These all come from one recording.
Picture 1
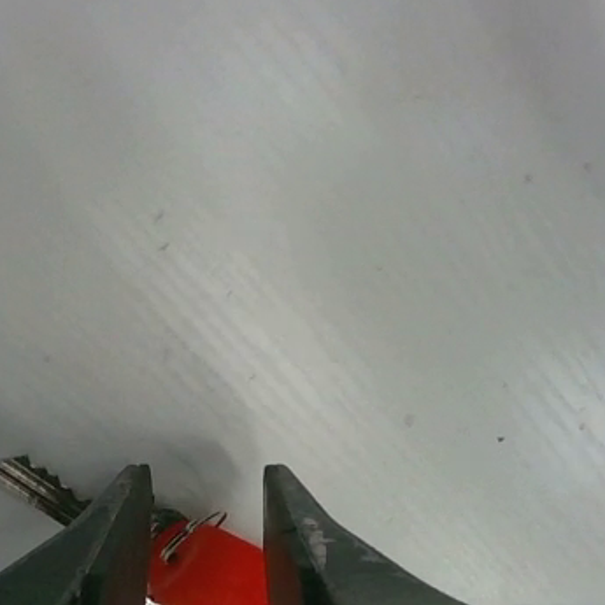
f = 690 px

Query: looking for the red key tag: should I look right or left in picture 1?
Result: left
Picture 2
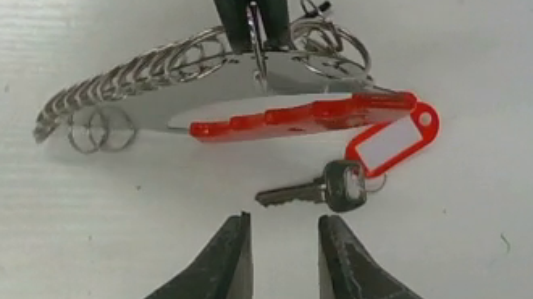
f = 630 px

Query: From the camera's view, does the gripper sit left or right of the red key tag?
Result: left
